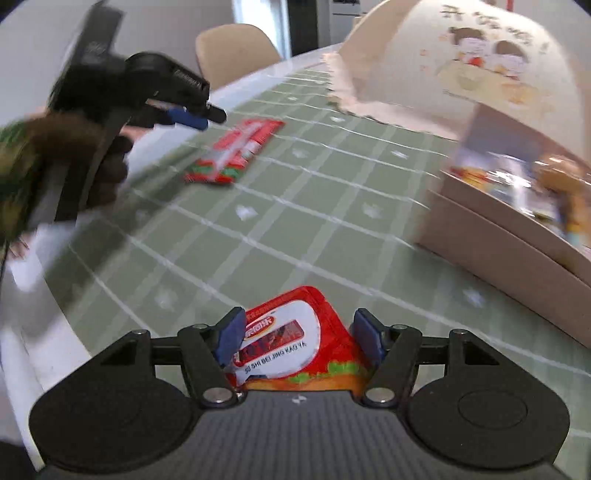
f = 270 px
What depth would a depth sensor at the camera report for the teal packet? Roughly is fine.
I can't find the teal packet in this picture.
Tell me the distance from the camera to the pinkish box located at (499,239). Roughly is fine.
Its depth is about 143 millimeters.
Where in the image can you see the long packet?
(236,147)
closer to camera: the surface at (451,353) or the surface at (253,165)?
Looks like the surface at (451,353).
